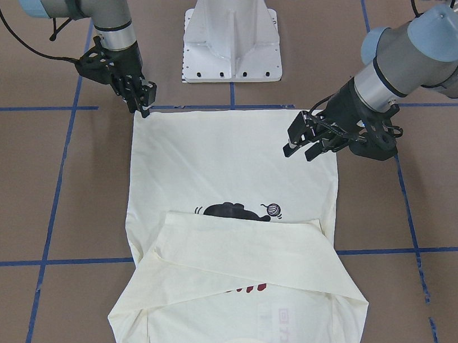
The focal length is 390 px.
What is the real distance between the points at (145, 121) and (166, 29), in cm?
32.1
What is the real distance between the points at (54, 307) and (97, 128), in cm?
43.4
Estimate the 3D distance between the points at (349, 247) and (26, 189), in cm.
73.5
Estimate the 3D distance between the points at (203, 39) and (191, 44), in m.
0.039
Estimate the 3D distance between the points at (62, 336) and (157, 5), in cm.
92.2
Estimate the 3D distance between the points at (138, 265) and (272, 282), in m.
0.278
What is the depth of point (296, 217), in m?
0.874
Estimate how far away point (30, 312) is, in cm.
76.5
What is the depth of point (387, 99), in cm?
57.1
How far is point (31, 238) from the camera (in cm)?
83.0
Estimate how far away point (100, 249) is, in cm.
82.3
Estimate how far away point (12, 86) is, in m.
0.993
